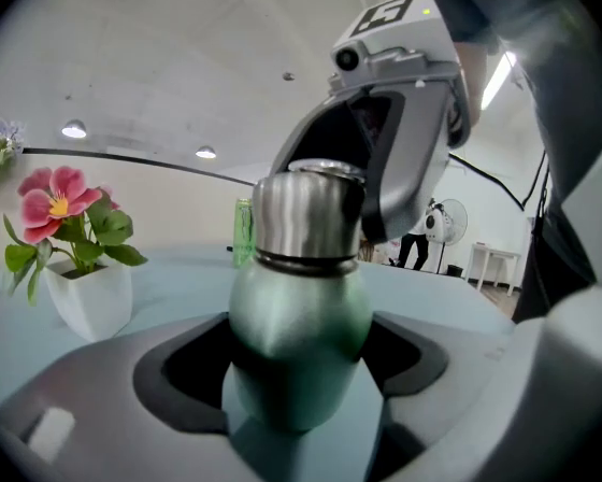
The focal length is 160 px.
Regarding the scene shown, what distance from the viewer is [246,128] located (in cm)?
375.0

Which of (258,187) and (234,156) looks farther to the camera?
(234,156)

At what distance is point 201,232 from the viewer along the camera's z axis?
52.8 centimetres

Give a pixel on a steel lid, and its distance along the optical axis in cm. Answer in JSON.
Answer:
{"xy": [309, 217], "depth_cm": 7.3}

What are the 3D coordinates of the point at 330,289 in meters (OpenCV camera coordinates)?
(0.015, 0.024, 0.078)

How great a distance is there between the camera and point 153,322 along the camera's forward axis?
11.8cm

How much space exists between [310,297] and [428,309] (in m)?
0.242

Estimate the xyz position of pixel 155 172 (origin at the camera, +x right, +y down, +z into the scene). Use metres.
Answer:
(-0.420, -0.196, 0.342)

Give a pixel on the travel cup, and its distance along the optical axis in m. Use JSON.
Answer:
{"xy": [300, 319], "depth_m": 0.074}

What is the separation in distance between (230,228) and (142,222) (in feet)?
1.128

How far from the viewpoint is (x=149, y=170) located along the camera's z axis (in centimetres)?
32.6

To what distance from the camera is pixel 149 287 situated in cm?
17.5

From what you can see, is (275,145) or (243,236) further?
(275,145)

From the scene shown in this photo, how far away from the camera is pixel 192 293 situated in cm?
19.2

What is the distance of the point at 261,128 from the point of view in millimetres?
3657

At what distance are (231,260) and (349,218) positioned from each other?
0.348 metres

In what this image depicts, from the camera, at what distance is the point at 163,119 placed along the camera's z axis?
2784mm

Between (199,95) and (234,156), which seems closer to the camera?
(199,95)

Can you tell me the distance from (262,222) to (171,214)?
516mm
